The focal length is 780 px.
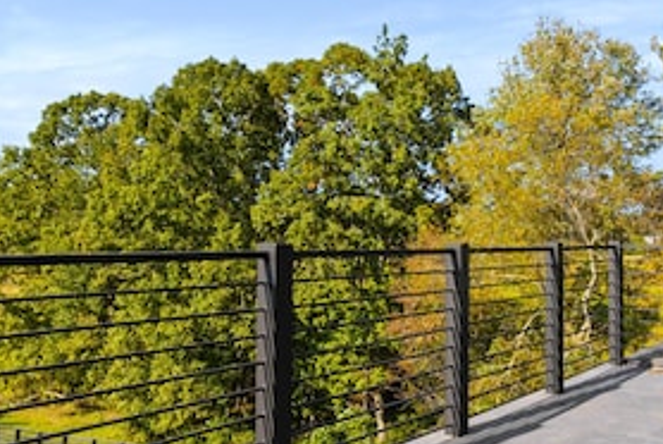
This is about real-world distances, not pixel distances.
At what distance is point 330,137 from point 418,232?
3.44 meters

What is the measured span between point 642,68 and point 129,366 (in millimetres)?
15363

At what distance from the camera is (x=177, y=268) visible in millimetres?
21287

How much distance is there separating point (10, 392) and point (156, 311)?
9.14 m

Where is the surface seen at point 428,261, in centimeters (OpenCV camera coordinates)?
(260, 105, 2034)

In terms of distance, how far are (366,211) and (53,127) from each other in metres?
14.3

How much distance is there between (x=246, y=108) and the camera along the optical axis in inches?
921

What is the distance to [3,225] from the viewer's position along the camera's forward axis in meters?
26.9

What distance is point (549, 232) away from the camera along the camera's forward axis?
15826 mm

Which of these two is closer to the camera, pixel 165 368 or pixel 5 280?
pixel 165 368

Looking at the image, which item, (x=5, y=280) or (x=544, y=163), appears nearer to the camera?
(x=544, y=163)

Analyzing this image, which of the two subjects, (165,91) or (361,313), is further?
(165,91)

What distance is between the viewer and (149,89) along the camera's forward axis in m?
25.8

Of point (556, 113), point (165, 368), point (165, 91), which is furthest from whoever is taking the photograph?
point (165, 91)

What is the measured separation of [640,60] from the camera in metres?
16.4

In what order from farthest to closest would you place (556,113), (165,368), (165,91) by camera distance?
(165,91)
(165,368)
(556,113)

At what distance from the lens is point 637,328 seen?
1699 centimetres

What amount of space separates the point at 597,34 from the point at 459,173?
433 centimetres

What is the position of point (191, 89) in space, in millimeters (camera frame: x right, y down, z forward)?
(-3927, -3785, 23206)

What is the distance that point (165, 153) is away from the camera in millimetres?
21972

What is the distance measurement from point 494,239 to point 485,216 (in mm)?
551

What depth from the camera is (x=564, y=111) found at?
15731 mm

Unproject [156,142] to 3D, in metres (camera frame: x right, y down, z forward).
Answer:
(-4.97, -2.28, 23.31)
